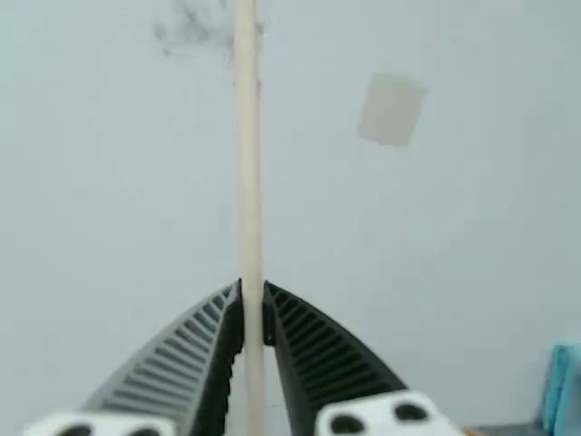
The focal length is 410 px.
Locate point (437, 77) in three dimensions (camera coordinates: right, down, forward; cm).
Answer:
(13.5, -13.0, 37.4)

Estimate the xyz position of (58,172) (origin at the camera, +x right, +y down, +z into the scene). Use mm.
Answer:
(-190, -40, 339)

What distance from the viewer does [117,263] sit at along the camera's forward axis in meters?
0.375

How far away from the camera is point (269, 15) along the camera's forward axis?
0.333 meters

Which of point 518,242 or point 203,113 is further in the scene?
point 518,242

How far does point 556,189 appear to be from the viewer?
438 millimetres

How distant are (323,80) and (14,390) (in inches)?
16.29

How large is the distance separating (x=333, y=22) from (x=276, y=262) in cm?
22.1

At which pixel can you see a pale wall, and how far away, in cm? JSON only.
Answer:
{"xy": [436, 235], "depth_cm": 42.7}

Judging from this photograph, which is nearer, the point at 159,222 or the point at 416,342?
the point at 159,222

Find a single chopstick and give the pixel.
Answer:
[247, 137]

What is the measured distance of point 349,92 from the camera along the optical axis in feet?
1.188

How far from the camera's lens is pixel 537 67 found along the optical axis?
39.0cm

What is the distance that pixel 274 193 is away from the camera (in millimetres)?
379

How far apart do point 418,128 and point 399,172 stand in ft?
0.142

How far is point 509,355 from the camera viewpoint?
1.677 feet

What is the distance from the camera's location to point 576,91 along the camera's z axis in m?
0.406

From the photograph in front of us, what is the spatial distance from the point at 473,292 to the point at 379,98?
0.248 metres
